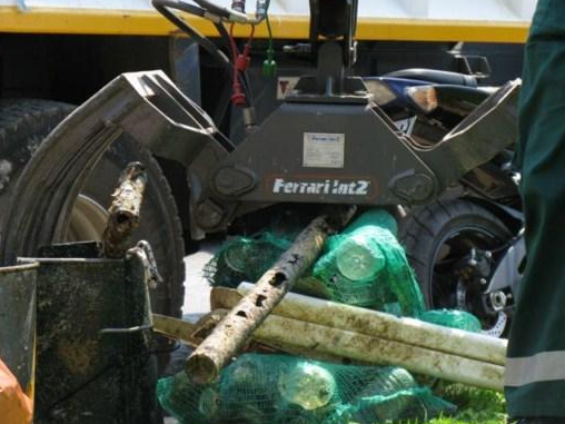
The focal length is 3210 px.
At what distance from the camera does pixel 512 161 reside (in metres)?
12.1

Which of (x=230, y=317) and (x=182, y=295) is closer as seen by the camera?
(x=230, y=317)

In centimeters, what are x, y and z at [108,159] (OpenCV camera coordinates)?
(-63, -19, 1160)

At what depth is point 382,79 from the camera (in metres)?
12.2

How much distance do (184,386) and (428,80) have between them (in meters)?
3.93

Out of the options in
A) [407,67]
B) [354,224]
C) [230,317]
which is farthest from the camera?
[407,67]

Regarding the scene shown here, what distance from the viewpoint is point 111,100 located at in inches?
391

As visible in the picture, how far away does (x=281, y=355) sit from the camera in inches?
363

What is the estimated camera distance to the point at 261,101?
13.2 meters

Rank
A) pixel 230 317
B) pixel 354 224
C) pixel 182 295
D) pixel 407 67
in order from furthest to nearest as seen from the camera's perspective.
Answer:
pixel 407 67, pixel 182 295, pixel 354 224, pixel 230 317

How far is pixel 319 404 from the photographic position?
28.6 feet

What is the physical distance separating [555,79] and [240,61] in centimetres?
385

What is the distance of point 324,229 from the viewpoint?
991 centimetres

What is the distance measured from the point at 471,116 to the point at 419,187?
0.54 metres

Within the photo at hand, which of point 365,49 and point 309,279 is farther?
point 365,49

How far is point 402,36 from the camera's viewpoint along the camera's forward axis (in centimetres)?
1370

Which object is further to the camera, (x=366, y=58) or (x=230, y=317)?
(x=366, y=58)

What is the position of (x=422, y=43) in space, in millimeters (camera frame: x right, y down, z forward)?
(617, -742, 14163)

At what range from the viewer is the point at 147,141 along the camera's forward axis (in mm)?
9984

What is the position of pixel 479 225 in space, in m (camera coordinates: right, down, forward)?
(0.77, 0.05, 12.56)

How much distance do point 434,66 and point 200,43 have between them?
2.97m

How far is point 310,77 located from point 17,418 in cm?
345

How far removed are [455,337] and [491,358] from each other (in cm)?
13
